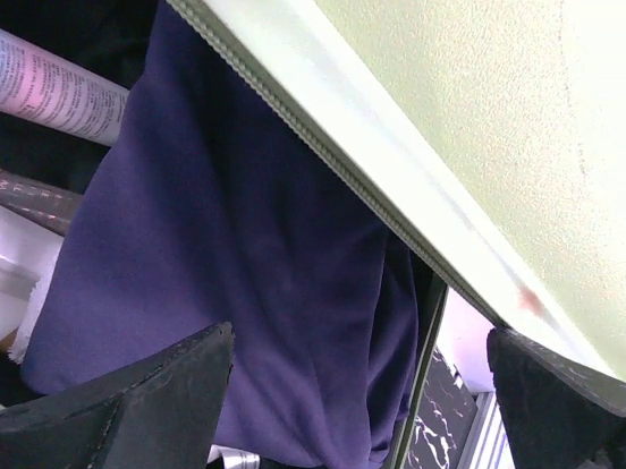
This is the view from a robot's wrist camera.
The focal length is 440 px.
**If the photo were rotated 360 degrees, which side would the white bottle at pixel (49, 91) end up on, left or right?**
left

**In the camera's view, which way, right or left, should the white bottle at pixel (49, 91) be pushed to move it toward the gripper?**
right

